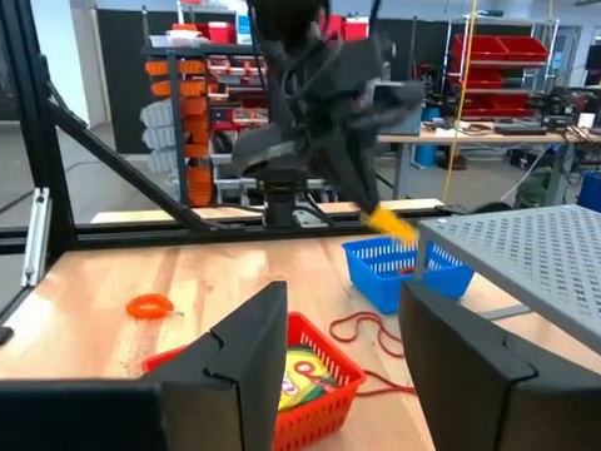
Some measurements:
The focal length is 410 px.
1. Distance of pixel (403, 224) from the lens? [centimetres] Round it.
36
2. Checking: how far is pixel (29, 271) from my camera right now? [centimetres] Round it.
56
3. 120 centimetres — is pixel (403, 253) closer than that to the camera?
Yes.
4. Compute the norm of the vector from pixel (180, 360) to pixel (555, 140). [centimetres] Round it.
280
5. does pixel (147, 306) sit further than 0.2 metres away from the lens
Yes.
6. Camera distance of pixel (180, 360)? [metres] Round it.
0.06
